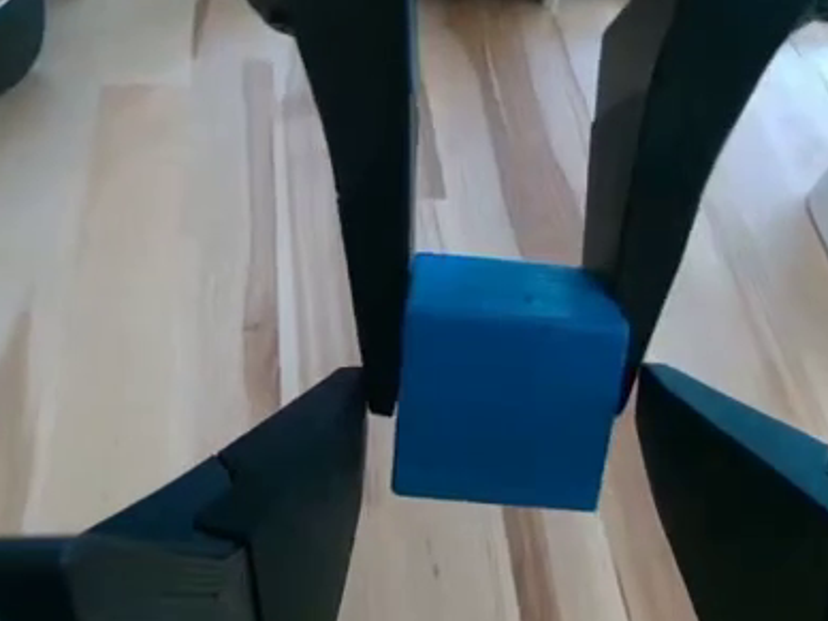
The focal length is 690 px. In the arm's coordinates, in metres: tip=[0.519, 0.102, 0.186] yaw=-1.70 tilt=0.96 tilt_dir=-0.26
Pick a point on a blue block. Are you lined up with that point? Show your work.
Blue block: at (515, 327)
Spot straight below the gripper: (509, 393)
Gap right in the picture ≈ -0.003 m
Gap up in the picture ≈ 0.002 m
Picture right, in the arm's axes = (cos(yaw), sin(yaw)) = (cos(-1.70), sin(-1.70)) = (-0.129, -0.992)
Picture up, in the arm's axes = (-sin(yaw), cos(yaw)) = (0.992, -0.129)
Move = gap right · picture right + gap up · picture up = -0.003 · (-0.129, -0.992) + 0.002 · (0.992, -0.129) = (0.002, 0.003) m
Goal = tip + move = (0.519, 0.102) + (0.002, 0.003) = (0.521, 0.105) m
Distance to move = √(0.002² + 0.003²) = 0.004 m
Lined up (within 0.02 m)? 0.004 < 0.02, so yes
